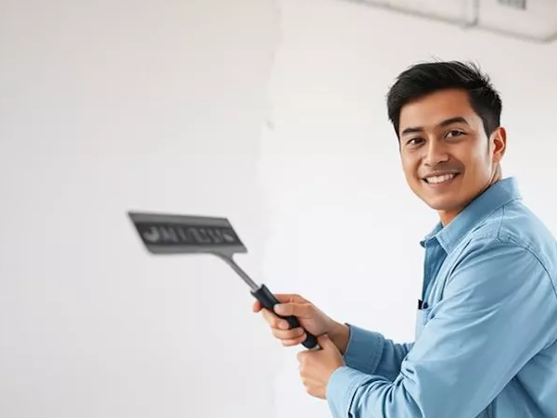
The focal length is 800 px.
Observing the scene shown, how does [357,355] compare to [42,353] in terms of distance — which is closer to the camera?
[357,355]

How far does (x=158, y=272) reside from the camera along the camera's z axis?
7.53ft

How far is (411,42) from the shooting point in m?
2.99

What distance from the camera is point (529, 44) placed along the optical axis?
135 inches

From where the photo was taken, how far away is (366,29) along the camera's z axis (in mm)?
2848

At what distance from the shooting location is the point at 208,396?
7.85 ft

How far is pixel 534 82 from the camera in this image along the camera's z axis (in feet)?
11.3

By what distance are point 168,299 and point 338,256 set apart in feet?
2.31

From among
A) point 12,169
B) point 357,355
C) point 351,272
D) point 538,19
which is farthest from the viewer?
point 538,19

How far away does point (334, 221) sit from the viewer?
2.75 m

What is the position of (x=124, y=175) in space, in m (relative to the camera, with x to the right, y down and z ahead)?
(-0.42, -0.09, 2.23)

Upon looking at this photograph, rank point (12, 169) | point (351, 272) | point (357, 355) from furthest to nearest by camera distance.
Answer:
point (351, 272) → point (12, 169) → point (357, 355)

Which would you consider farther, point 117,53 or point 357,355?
point 117,53

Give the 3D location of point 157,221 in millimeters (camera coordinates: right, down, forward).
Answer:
(-193, 21, 1280)

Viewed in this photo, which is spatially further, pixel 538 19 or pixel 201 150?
pixel 538 19

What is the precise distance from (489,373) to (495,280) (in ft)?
0.48

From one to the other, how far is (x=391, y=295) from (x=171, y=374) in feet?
3.23

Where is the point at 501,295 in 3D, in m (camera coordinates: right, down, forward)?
(0.35, 0.14, 1.24)

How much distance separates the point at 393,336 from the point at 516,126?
3.54 ft

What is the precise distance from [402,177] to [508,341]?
174 centimetres

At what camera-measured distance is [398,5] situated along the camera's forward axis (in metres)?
2.95

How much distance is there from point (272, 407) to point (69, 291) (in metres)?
0.80

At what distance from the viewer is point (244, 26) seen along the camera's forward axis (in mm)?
2487
